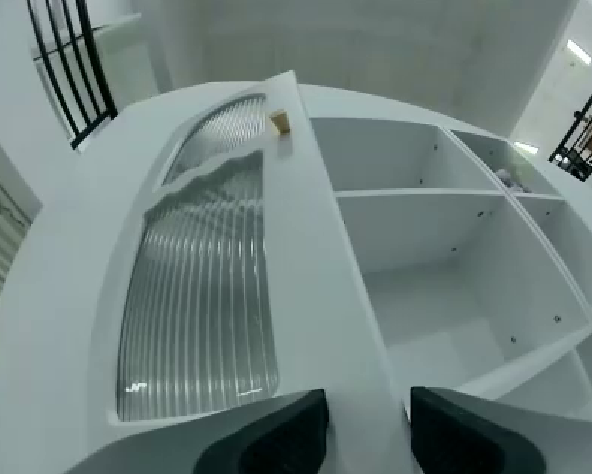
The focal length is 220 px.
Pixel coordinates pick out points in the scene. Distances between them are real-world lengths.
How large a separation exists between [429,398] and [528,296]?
0.47m

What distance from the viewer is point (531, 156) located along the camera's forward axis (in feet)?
3.48

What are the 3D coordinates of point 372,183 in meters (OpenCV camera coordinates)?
(0.240, -0.182, 0.707)

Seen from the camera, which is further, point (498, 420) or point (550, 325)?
point (550, 325)

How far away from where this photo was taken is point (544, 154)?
11.626ft

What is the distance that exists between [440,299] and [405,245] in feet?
0.55

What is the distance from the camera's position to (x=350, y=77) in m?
3.83

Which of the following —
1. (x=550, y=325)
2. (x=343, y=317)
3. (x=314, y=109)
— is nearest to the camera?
(x=343, y=317)

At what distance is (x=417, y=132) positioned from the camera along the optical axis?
22.79 inches

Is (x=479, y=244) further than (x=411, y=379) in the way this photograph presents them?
Yes

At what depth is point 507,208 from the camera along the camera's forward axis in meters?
0.34

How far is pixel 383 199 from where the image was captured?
35.8 centimetres

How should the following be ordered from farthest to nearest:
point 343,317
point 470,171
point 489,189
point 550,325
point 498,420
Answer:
point 470,171 → point 489,189 → point 550,325 → point 343,317 → point 498,420

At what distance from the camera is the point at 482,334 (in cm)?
37.6

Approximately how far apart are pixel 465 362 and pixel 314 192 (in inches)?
19.45

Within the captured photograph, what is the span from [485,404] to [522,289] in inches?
18.69

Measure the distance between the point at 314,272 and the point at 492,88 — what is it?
5832 millimetres

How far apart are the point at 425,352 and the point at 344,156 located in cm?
56.0

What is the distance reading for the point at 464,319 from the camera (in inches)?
16.12

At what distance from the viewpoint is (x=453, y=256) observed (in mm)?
509

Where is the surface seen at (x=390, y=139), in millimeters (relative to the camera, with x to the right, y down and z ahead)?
(255, -290, 601)

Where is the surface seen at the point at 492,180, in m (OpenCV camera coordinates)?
(0.426, -0.153, 0.387)
